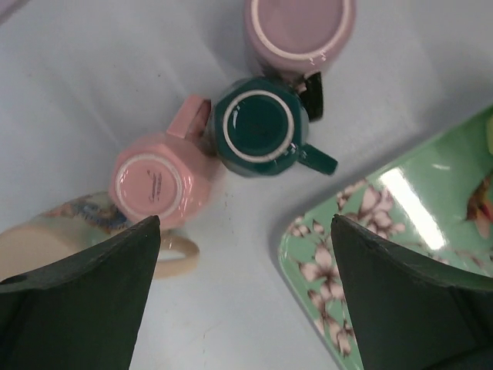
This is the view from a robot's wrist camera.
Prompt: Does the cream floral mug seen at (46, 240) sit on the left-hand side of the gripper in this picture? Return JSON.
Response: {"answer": true}

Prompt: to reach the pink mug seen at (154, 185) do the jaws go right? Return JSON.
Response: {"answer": false}

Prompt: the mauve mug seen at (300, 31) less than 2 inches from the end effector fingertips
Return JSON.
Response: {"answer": false}

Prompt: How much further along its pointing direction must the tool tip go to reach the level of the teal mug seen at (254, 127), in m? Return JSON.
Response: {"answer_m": 0.076}

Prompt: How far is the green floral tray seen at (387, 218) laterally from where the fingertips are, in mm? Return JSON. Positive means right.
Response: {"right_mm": 147}

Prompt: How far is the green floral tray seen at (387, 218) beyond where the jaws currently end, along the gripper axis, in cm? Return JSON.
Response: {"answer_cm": 9.2}

